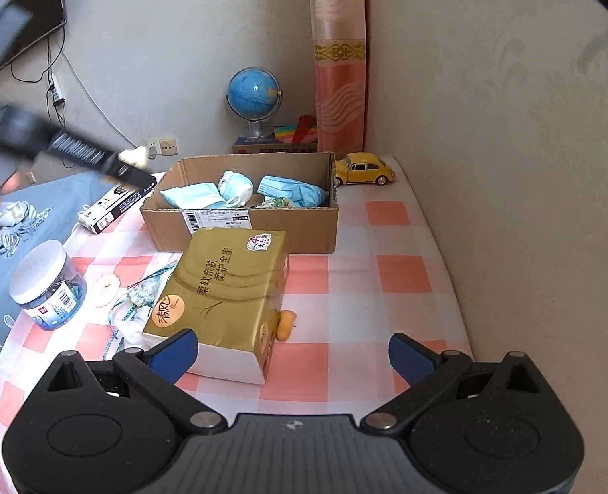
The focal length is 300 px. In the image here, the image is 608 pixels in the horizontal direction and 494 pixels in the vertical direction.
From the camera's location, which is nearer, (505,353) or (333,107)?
(505,353)

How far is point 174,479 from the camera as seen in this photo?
0.035 meters

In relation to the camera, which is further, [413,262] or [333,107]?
[333,107]

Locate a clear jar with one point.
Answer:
[45, 286]

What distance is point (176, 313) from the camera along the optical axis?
0.214 metres

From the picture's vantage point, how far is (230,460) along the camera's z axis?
1.66 inches

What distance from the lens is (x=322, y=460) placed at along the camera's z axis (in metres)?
0.044

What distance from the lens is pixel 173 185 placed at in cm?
39.3

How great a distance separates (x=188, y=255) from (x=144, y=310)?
70 millimetres

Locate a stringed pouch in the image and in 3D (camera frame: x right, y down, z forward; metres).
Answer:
[141, 298], at (-0.170, 0.052, 0.274)

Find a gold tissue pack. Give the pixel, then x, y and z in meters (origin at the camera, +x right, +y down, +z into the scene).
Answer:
[224,294], at (-0.062, 0.037, 0.227)

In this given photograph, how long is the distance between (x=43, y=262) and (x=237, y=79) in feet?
3.140

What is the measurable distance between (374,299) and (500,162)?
0.595ft

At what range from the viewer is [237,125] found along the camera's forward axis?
1253 millimetres

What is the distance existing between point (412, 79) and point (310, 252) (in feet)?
1.116

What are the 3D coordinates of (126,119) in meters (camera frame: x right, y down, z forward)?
(-0.875, -0.652, 1.193)

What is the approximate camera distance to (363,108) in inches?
32.30

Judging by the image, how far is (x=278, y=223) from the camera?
1.032ft

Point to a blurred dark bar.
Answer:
[65,151]

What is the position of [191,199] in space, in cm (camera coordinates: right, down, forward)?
(-13.3, -5.8, 33.5)

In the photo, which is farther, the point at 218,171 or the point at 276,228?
the point at 218,171

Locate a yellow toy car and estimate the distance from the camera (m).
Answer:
(364,168), 0.448 m

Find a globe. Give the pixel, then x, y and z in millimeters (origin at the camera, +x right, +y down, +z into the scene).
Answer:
(254,92), at (-176, -567, 976)
